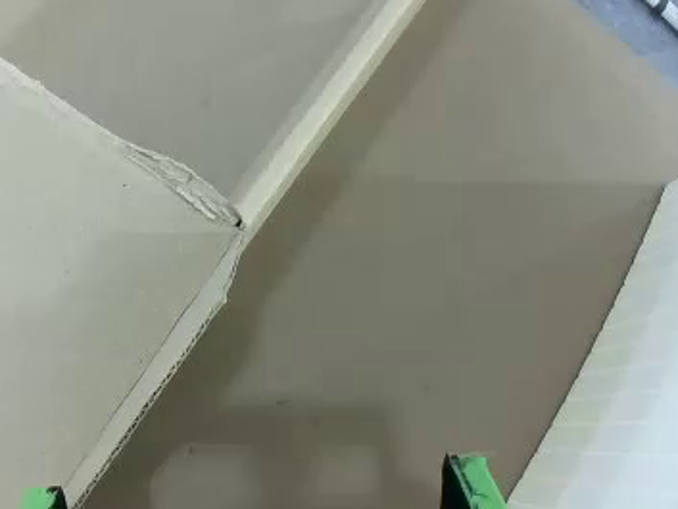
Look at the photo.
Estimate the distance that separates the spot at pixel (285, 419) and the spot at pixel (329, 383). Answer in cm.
2.1 cm
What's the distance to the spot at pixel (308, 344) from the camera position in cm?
25.9 cm
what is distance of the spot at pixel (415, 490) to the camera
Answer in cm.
25.4 cm
